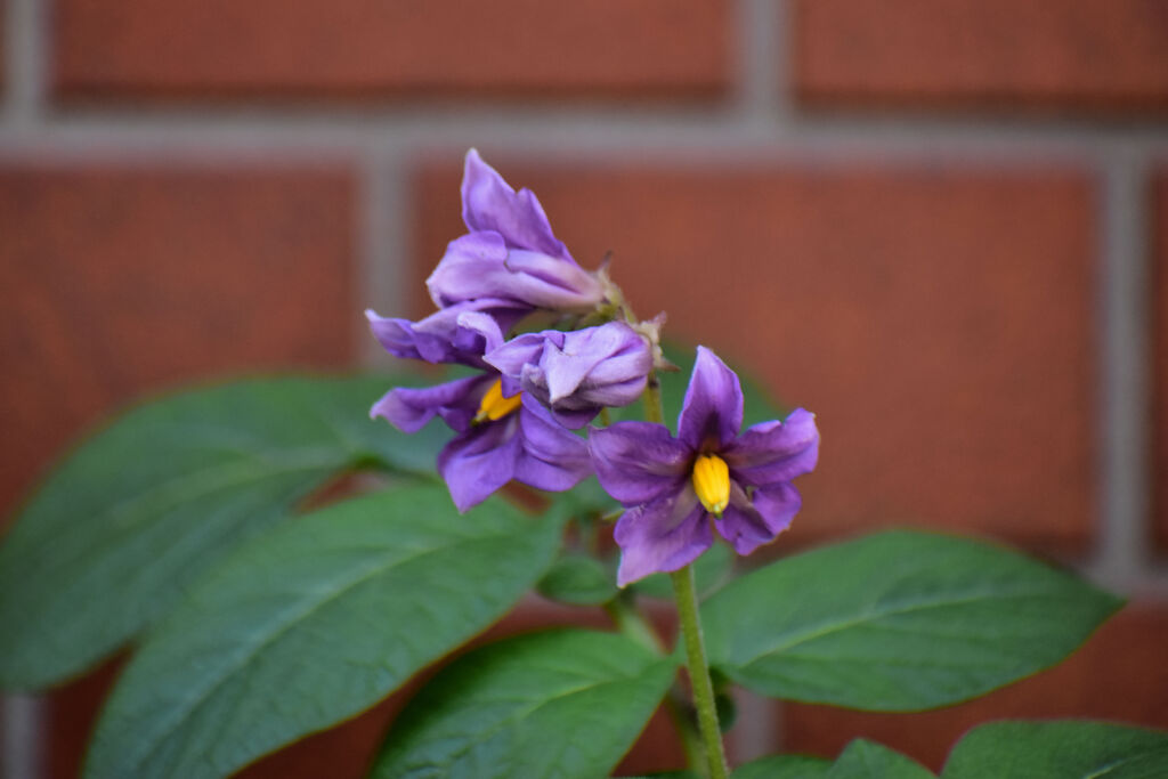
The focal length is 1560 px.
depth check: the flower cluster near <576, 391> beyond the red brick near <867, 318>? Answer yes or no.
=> No.
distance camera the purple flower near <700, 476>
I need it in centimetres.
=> Maybe 25.6 centimeters.
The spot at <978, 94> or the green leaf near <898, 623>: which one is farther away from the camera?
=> I'd go with the spot at <978, 94>.
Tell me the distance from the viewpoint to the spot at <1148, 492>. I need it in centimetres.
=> The depth is 44.7 centimeters.
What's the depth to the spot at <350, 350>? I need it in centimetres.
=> It's about 44.9 centimeters away.
